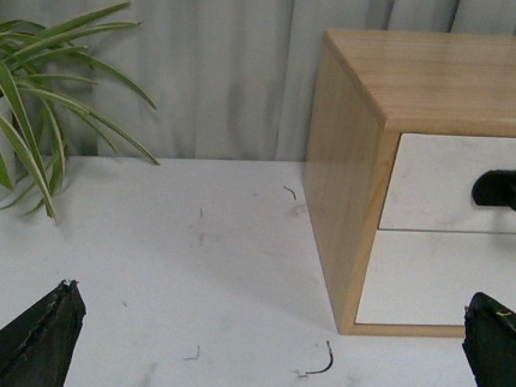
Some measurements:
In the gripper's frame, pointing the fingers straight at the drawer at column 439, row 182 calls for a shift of 146 mm to the right and 98 mm down.
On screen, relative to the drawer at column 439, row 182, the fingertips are lower.
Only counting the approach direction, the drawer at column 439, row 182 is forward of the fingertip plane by 219 mm.
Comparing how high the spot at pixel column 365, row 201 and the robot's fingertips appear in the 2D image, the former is higher.
